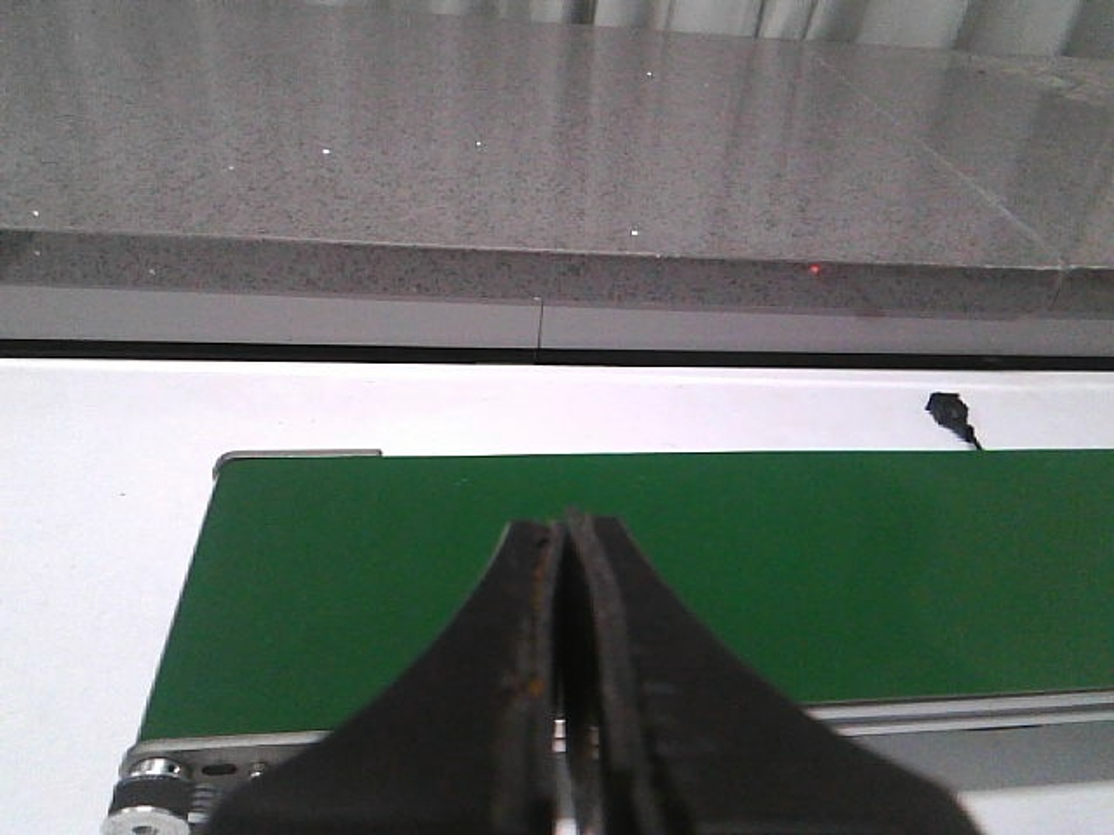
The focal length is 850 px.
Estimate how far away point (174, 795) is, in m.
0.287
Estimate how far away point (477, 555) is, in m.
0.385
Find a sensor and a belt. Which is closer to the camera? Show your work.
Sensor: at (949, 411), depth ≈ 61.0 cm
Belt: at (523, 574), depth ≈ 10.2 cm
Compare the depths: 10.2 < 61.0
Closer to the camera: belt
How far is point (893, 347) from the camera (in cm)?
66.6
